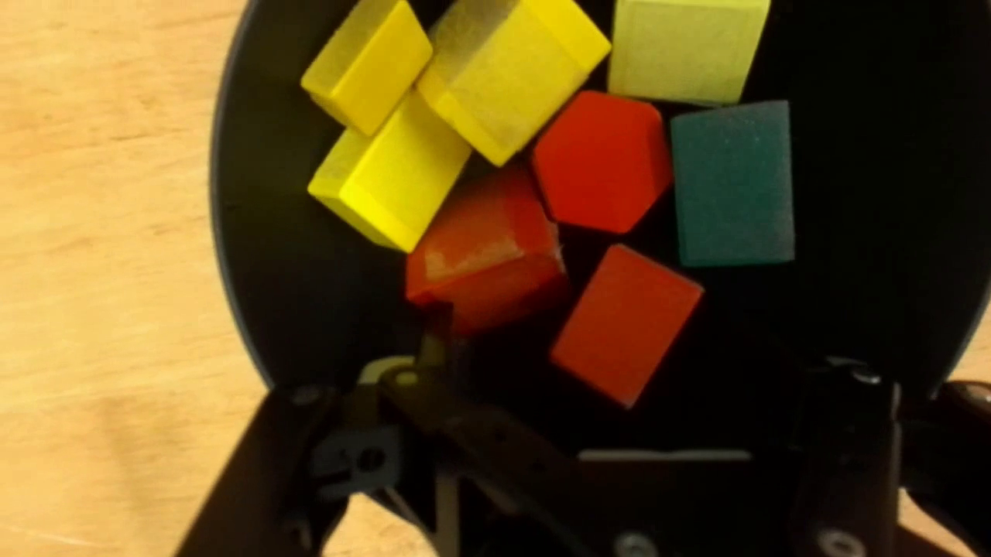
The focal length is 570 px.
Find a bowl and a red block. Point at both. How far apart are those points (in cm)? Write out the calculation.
Bowl: at (264, 256), depth: about 12.9 cm
Red block: at (627, 325), depth: about 14.4 cm
Gap in the image plane: about 8.8 cm
Depth gap = 14.4 - 12.9 = 1.5 cm
Distance = sqrt(gap in the image plane^2 + depth gap^2) = sqrt(8.8^2 + 1.5^2) = 8.9 cm
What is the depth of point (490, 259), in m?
0.145
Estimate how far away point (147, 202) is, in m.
0.184
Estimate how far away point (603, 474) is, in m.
0.086
